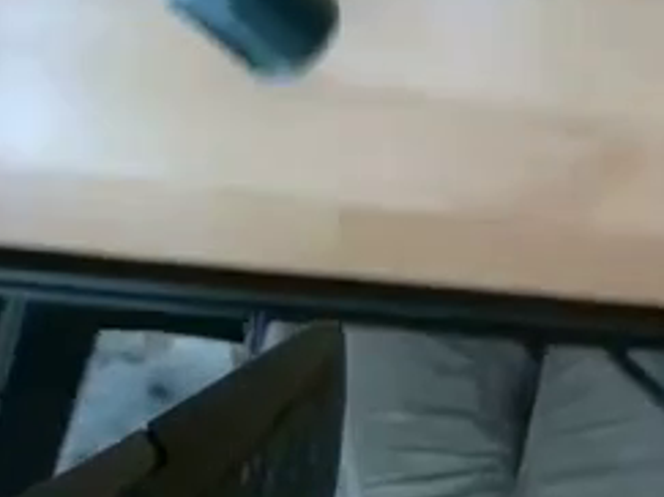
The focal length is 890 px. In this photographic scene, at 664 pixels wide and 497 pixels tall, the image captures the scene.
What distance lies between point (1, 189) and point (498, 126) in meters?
0.139

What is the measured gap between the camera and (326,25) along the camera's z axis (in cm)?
15.1

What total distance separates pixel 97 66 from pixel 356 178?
6.9cm

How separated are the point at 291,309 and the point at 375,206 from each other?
61mm

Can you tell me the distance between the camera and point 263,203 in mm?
245

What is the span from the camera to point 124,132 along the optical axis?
22.0 centimetres

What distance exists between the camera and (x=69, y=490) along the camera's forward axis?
0.068m

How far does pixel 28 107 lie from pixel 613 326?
7.10 inches

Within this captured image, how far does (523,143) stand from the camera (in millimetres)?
204

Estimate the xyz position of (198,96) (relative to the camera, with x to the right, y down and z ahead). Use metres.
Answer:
(-0.030, -0.035, 0.204)

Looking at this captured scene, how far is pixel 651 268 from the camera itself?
0.838ft

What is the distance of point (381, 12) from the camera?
0.555ft

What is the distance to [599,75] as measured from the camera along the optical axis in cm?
17.8

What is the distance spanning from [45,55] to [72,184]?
56mm

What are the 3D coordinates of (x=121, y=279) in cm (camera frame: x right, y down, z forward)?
(-6.2, 0.9, 27.7)

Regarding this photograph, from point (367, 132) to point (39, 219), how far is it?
110mm

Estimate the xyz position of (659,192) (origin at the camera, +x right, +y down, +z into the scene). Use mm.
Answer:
(84, -14, 217)

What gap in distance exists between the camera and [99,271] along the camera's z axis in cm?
27.8
